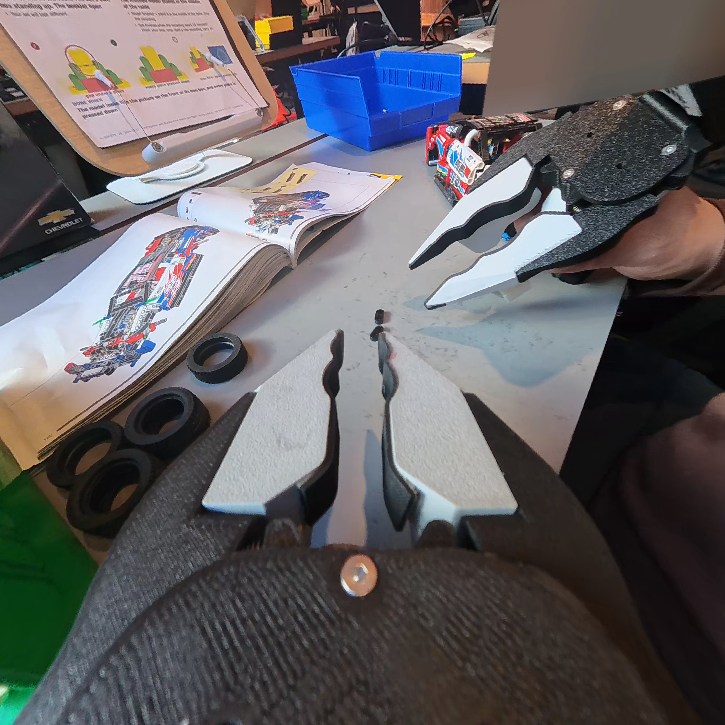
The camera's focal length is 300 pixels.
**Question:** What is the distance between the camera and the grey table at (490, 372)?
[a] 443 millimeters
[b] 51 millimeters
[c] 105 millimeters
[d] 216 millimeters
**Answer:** d

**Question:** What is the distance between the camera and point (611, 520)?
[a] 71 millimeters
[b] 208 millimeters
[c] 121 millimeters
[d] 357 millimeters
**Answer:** b

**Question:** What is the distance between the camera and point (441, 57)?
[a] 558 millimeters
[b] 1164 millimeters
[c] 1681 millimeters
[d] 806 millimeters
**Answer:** a

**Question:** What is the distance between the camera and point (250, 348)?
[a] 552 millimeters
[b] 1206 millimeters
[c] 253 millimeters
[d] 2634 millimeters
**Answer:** c

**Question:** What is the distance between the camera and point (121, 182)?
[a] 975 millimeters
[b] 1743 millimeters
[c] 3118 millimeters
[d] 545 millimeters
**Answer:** d

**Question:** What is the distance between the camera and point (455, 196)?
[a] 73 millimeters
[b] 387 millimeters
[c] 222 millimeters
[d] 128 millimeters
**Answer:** b

